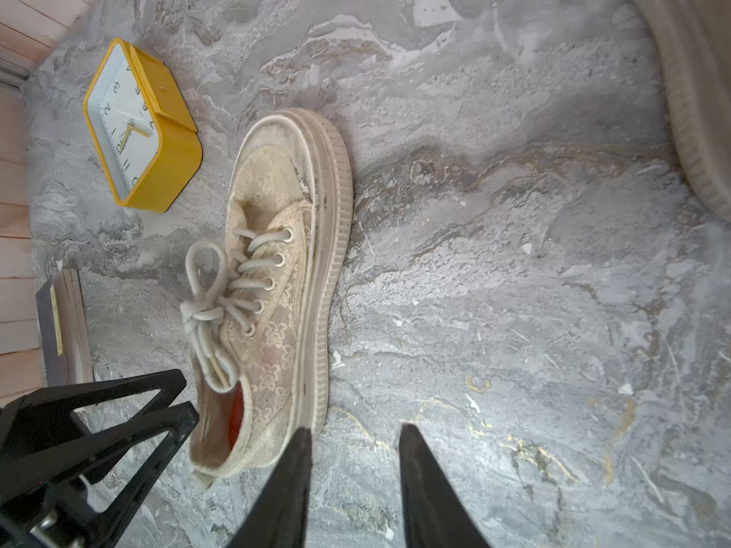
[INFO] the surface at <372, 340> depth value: 23.6 cm
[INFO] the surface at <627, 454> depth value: 17.2 cm
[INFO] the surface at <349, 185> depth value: 22.5 cm
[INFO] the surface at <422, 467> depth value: 7.5 cm
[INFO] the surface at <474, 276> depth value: 20.3 cm
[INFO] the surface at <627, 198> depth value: 16.9 cm
